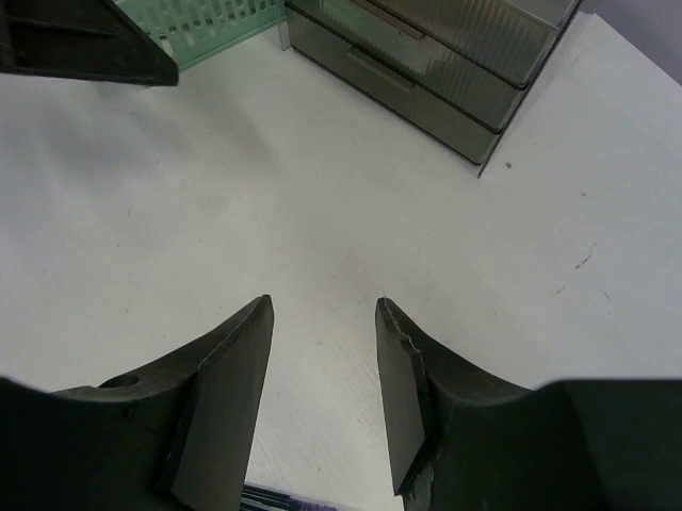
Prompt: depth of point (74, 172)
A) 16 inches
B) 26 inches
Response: A

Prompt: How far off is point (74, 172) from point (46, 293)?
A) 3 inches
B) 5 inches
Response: B

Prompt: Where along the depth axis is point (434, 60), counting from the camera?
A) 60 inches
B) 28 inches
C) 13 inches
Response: C

